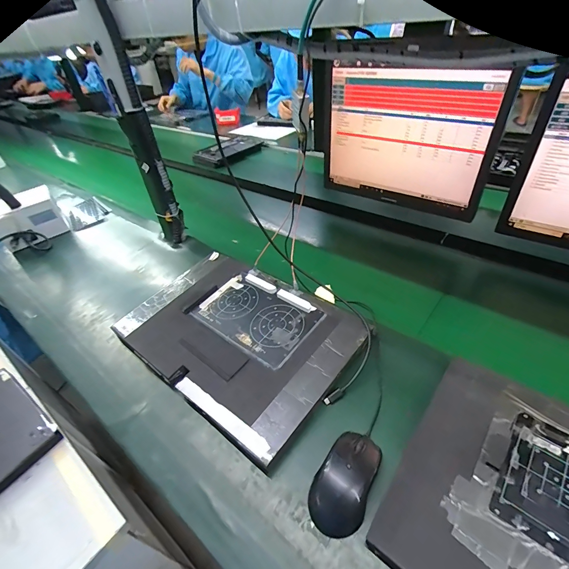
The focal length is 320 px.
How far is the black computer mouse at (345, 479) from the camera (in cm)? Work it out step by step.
Endpoints: (358, 432), (327, 536)
True size ≈ 12.5 cm
Size in the image = sqrt((358 - 327)^2 + (536 - 432)^2) = 109 px
Depth = focal length * true size / size in the image = 320 * 12.5 / 109 = 36.7 cm
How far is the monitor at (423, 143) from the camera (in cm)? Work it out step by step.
Endpoints: (324, 126), (505, 126)
True size ≈ 38.6 cm
Size in the image = 505 - 324 = 181 px
Depth = focal length * true size / size in the image = 320 * 38.6 / 181 = 68.2 cm
